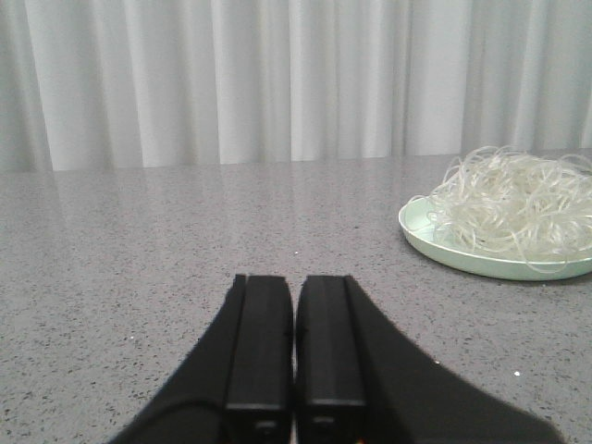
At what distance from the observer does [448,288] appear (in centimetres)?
34.9

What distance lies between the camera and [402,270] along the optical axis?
381mm

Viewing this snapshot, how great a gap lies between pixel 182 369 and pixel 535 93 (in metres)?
0.867

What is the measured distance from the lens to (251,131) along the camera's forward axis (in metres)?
0.799

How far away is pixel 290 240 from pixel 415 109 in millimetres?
463

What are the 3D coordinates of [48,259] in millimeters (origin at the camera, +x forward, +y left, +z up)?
(432, 234, -55)

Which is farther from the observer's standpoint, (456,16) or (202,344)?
(456,16)

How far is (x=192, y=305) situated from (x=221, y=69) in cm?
50.8

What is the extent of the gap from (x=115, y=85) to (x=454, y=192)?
606 millimetres

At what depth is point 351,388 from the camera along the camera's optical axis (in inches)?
3.09

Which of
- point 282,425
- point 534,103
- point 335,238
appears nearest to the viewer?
point 282,425

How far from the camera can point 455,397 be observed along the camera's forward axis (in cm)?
6.6

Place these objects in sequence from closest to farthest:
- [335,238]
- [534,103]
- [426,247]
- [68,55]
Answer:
[426,247] < [335,238] < [68,55] < [534,103]

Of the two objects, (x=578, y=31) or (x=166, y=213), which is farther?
(x=578, y=31)

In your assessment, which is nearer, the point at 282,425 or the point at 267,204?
the point at 282,425

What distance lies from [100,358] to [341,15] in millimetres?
645

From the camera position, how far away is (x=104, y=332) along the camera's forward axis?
12.15 inches

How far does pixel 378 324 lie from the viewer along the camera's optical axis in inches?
3.54

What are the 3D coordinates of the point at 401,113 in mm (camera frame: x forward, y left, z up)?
(812, -188, 157)

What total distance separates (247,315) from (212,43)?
2.364 ft

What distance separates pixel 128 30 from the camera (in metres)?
0.729

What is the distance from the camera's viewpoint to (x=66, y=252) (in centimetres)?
44.5

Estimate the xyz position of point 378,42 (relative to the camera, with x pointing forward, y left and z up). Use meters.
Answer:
(0.744, -0.134, 0.260)
